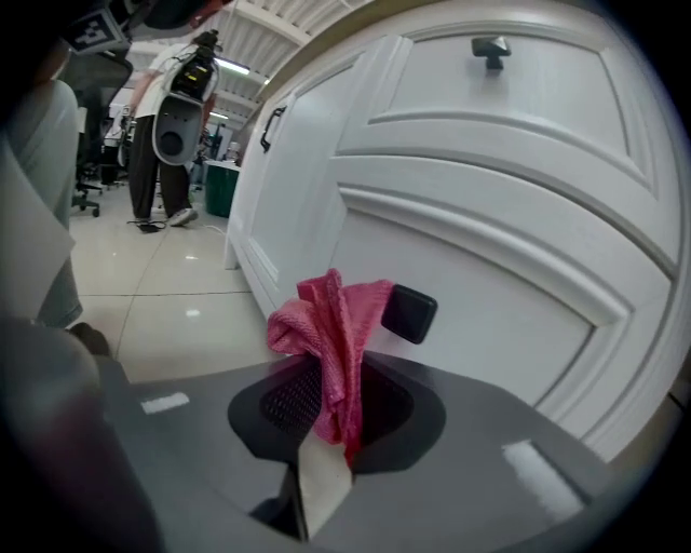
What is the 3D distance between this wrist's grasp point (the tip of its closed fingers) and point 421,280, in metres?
0.077

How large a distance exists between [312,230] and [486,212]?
0.168m

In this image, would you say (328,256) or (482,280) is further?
(328,256)

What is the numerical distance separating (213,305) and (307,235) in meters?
0.463

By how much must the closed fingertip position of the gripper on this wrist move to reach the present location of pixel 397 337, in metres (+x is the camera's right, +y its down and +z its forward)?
(0.048, -0.003, 0.012)

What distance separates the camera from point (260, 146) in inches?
15.55

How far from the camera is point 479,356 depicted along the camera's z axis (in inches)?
3.06

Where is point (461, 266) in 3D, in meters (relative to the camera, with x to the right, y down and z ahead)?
(0.073, -0.004, 0.089)

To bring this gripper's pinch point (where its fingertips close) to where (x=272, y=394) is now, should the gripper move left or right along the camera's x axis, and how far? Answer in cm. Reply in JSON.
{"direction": "left", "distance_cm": 2.2}

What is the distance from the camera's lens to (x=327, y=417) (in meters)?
0.078

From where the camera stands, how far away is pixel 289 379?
64mm

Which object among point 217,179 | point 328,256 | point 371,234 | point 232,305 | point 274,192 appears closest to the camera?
point 371,234

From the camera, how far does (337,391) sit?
7.6 centimetres

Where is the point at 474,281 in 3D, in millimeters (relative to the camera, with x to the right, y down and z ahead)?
(78, 5, 84)

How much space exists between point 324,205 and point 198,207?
2.650 metres

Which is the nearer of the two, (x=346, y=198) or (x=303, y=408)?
(x=303, y=408)

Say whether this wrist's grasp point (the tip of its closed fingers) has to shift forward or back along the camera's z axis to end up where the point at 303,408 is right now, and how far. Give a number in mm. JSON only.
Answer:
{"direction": "back", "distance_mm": 33}

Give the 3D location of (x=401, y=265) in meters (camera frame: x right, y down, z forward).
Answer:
(0.042, -0.005, 0.118)

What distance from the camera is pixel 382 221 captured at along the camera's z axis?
0.423 ft

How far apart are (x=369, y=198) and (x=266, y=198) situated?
0.917 ft

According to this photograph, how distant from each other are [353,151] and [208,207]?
245.2 cm

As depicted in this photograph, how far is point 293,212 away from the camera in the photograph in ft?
0.734

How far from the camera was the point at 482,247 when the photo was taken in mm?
79

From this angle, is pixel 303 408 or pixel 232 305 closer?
pixel 303 408

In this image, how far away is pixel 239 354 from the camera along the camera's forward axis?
31.6cm

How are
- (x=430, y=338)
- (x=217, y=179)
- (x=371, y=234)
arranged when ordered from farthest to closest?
(x=217, y=179) → (x=371, y=234) → (x=430, y=338)

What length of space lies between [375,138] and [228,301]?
57.8cm
